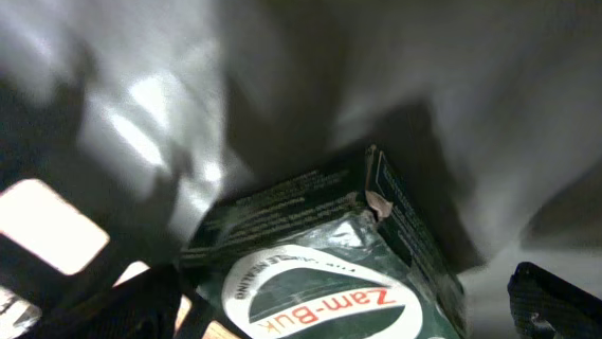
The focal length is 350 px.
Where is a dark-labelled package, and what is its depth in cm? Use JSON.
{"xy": [313, 260], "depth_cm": 8.3}
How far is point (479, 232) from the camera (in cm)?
10.3
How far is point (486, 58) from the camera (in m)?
0.073
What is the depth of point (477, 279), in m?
0.116
